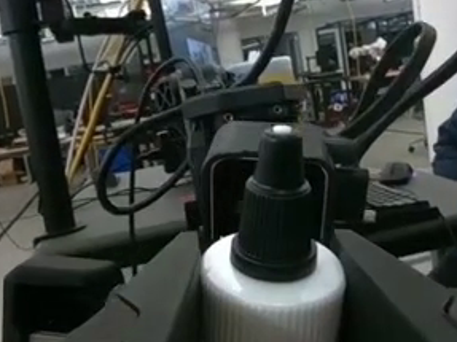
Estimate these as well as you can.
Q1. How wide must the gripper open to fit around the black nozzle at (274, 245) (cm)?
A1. 1.2 cm

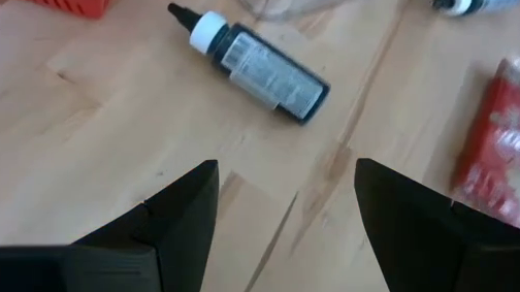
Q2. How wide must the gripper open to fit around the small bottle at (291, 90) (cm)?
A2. 3.2 cm

